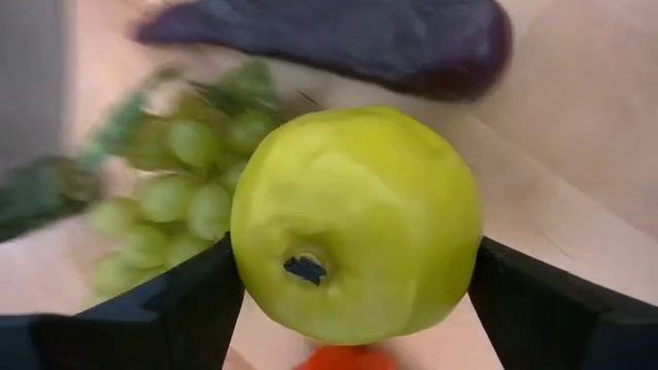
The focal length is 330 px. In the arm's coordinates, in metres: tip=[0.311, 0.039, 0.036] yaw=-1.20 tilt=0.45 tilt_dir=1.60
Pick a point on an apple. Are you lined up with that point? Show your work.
Apple: pixel (354, 223)
Going straight down, the gripper lands at: (357, 244)
Error right in the image ≈ 0.010 m
Error up in the image ≈ 0.018 m
Image right, in the arm's axes = (cos(yaw), sin(yaw)) = (cos(-1.20), sin(-1.20)) = (0.362, -0.932)
Image up, in the arm's axes = (-sin(yaw), cos(yaw)) = (0.932, 0.362)
Move = error right * image right + error up * image up = 0.010 * (0.362, -0.932) + 0.018 * (0.932, 0.362) = (0.020, -0.003) m
Target = tip + move = (0.311, 0.039) + (0.020, -0.003) = (0.331, 0.036) m
Length of the move = sqrt(0.020^2 + (-0.003)^2) = 0.02022 m
Lined up (within 0.02 m)? 0.02022 >= 0.02, so no
